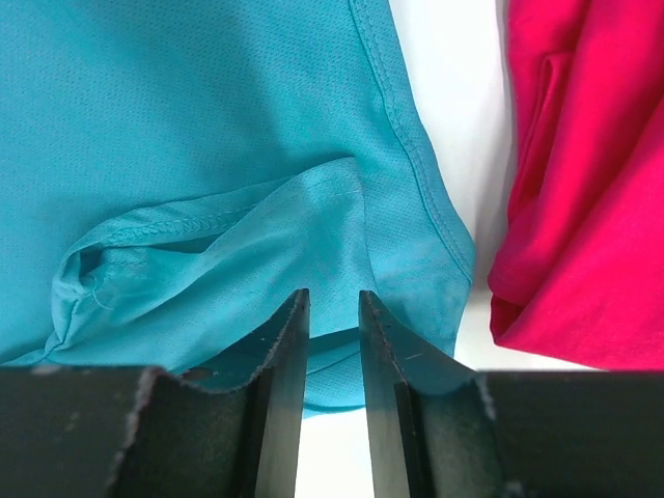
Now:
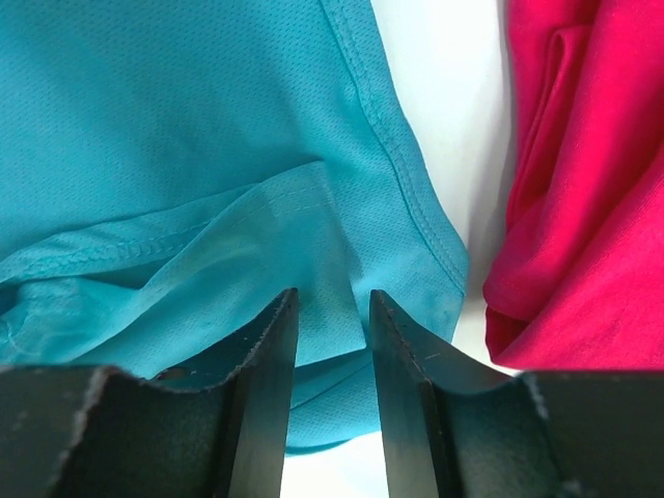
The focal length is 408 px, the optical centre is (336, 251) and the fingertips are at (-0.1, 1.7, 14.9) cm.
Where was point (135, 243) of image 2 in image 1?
[197, 219]
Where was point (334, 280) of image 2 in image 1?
[358, 260]
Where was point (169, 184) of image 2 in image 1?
[228, 171]
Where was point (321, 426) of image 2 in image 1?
[342, 387]
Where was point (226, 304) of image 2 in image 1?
[266, 277]
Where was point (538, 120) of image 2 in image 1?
[533, 130]
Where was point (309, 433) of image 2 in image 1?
[332, 392]
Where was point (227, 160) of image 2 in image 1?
[276, 153]
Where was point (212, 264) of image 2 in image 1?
[257, 239]
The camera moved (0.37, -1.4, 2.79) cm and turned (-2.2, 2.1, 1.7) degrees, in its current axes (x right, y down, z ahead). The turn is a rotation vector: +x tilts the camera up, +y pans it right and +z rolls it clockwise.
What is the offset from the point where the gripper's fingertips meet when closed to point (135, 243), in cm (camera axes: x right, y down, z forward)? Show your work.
In image 1: (197, 219)
Lens distortion: small
With the camera's turn undone = (197, 219) rotated by (2.2, -2.1, -1.7) degrees = (178, 207)
Parallax in x = 178 - 135 = 43 px
Pixels from centre = 178 - 336 = -158 px
Depth = (focal length * move right - pixels from centre * move ahead) / parallax = (408 * 0.37 - (-158) * 2.79) / 43 = (150.96 - (-440.82)) / 43 = 591.78 / 43 = 13.8 cm
Right of the camera = (x - centre x) * depth / focal length = (135 - 336) * 13.8 / 408 = -6.8 cm
Down from the camera = (y - centre y) * depth / focal length = (243 - 251) * 13.8 / 408 = -0.3 cm
Offset = (right, down, depth) - fingertips = (-6.8, -0.3, 13.8) - (-0.1, 1.7, 14.9) = (-6.7, -2.0, -1.1) cm
Between the fingers? no
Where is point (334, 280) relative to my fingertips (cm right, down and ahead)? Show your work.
In image 1: (358, 260)
Lens distortion: small
With the camera's turn undone = (358, 260) rotated by (2.2, -2.1, -1.7) degrees = (343, 244)
Parallax in y = 244 - 280 = -36 px
Pixels from centre = 244 - 251 = -7 px
Depth = (focal length * move down - pixels from centre * move ahead) / parallax = (408 * (-1.4) - (-7) * 2.79) / (-36) = (-571.2 - (-19.53)) / (-36) = -551.67 / (-36) = 15.3 cm
Right of the camera = (x - centre x) * depth / focal length = (334 - 336) * 15.3 / 408 = -0.1 cm
Down from the camera = (y - centre y) * depth / focal length = (280 - 251) * 15.3 / 408 = 1.1 cm
Offset = (right, down, depth) - fingertips = (-0.1, 1.1, 15.3) - (-0.1, 1.7, 14.9) = (0.0, -0.6, 0.4) cm
Between the fingers? maybe
